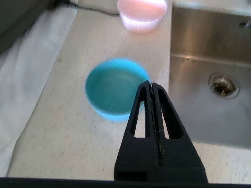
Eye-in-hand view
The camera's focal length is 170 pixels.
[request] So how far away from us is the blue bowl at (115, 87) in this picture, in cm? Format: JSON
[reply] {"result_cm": 31.8}
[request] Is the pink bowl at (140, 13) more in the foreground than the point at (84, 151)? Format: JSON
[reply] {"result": false}
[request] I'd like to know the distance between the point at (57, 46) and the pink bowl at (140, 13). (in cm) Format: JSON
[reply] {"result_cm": 21.8}
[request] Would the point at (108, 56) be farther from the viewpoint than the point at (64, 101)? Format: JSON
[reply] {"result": true}
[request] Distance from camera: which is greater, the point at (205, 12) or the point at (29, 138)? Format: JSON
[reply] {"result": "point at (205, 12)"}
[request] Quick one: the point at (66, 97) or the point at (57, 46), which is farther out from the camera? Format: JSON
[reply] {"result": "point at (57, 46)"}
